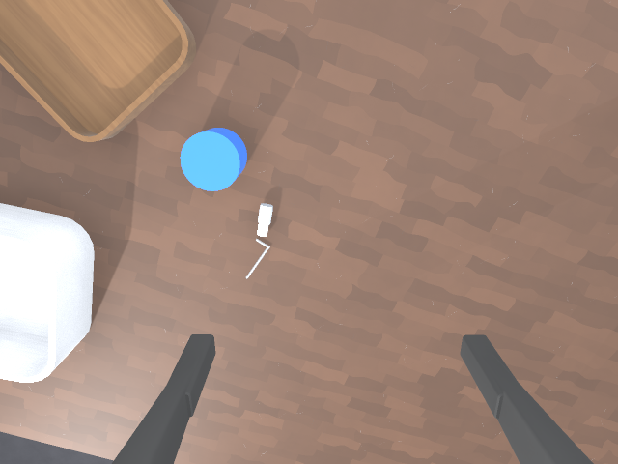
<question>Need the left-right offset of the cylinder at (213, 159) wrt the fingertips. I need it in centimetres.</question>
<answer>It comes to 11 cm to the left.</answer>
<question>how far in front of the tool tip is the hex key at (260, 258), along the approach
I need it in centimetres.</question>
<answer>Roughly 29 cm.</answer>
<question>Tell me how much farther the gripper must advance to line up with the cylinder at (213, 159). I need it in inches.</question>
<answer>Still 10 in.</answer>
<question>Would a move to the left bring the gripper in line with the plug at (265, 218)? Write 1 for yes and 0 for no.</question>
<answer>1</answer>
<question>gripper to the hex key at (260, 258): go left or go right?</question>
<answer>From what I can see, left.</answer>
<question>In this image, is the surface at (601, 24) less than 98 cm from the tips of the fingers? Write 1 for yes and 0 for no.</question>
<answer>1</answer>
